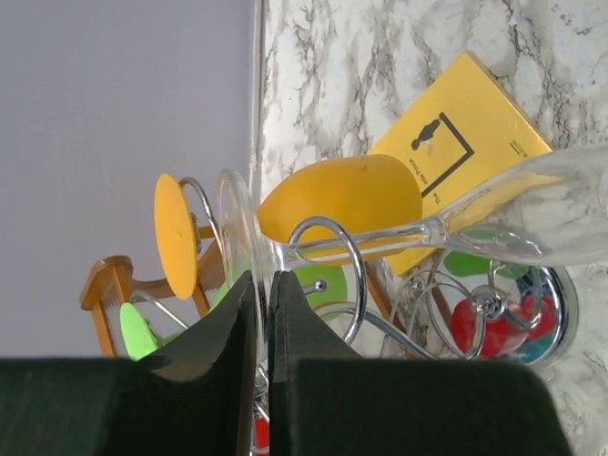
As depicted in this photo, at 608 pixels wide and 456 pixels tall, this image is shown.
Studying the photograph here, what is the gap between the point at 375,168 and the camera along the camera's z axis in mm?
302

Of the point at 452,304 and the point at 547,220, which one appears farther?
the point at 452,304

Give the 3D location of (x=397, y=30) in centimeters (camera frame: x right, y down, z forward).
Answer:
(11.2, -23.7, 52.3)

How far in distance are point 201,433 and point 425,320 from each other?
1.635 feet

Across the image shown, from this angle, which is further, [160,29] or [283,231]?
[160,29]

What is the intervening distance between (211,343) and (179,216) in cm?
17.4

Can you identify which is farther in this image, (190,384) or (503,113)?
(503,113)

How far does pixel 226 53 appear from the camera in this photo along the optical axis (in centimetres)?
70.8

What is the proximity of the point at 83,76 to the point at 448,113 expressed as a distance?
466mm

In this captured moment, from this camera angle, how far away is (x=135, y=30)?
604 mm

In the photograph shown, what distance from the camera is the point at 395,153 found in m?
0.521

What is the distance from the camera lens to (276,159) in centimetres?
70.0

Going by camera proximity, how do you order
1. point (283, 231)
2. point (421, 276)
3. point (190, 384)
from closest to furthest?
point (190, 384), point (283, 231), point (421, 276)

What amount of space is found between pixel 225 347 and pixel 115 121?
0.603 meters

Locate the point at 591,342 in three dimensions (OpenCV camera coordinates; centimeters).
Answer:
(26.0, 10.3, 39.8)

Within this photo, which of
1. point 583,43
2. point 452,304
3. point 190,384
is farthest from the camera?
point 452,304

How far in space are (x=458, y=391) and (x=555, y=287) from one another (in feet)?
1.412

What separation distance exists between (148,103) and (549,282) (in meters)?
0.558

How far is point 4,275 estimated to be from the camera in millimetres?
530

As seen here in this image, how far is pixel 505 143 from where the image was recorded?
0.429 m

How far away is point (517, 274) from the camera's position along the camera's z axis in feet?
1.386

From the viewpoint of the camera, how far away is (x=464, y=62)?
45.6cm

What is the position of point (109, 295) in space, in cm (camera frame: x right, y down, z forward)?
(-22.4, 7.8, 49.1)
